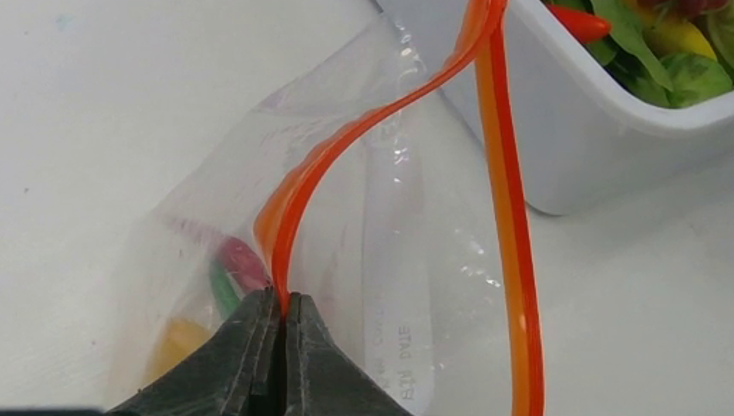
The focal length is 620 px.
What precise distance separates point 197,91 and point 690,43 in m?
0.375

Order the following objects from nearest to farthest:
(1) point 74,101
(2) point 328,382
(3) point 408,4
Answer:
(2) point 328,382, (1) point 74,101, (3) point 408,4

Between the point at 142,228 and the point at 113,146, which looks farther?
the point at 113,146

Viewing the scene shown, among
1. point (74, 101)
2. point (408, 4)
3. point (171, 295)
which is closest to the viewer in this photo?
point (171, 295)

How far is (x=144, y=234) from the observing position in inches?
15.88

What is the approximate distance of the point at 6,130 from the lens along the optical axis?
1.386ft

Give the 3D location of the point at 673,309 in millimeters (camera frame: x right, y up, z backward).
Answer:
(221, -74, -464)

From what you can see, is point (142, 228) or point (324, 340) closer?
point (324, 340)

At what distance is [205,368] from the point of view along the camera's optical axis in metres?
0.093

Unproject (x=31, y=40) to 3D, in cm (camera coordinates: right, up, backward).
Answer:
(-27.0, 13.5, -47.3)

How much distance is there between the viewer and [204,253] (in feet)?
1.320

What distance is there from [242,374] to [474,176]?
16.27 inches

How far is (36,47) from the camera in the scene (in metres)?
0.470

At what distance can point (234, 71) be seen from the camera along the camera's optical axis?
19.67 inches

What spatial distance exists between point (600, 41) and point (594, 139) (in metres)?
0.074

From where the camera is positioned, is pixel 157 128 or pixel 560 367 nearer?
pixel 560 367

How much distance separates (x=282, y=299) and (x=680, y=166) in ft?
1.499

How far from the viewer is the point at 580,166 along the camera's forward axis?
0.416 metres

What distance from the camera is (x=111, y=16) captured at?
1.656ft

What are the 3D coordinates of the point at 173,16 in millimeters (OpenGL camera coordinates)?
(-168, 165, -520)

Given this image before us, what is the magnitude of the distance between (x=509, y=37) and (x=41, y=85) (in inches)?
13.52

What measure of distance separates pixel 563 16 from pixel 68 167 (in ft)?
1.130

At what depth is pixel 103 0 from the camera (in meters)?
0.512
